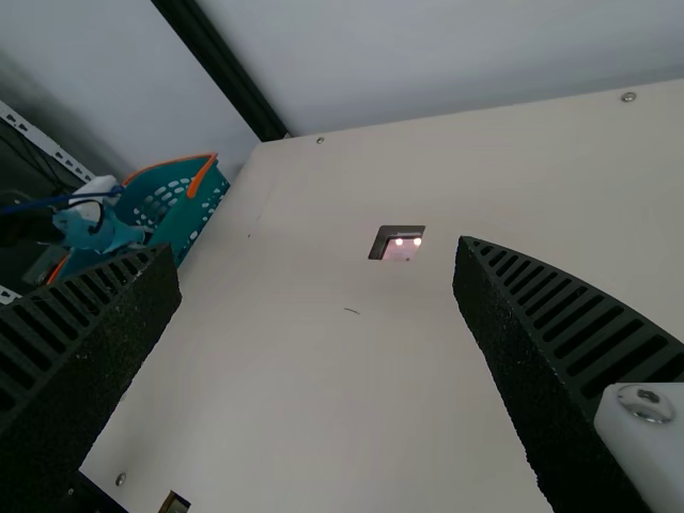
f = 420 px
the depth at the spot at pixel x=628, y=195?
393 mm.
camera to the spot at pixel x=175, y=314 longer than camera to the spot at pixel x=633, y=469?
Yes.
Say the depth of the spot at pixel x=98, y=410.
85 mm.
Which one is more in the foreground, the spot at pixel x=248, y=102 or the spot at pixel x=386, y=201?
The spot at pixel x=386, y=201.
